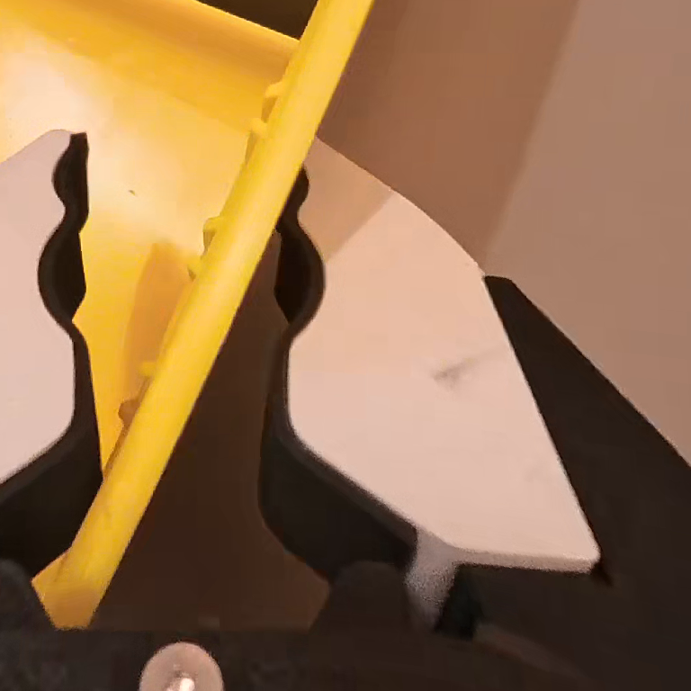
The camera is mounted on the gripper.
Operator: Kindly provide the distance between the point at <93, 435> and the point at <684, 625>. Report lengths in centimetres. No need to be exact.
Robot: 5
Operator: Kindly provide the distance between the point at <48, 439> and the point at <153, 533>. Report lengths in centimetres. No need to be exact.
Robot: 11
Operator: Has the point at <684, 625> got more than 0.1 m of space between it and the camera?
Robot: no
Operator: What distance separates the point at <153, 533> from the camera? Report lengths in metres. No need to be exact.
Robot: 0.17
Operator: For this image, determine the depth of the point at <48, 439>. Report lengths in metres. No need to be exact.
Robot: 0.07
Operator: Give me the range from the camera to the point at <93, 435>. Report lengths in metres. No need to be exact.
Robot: 0.08
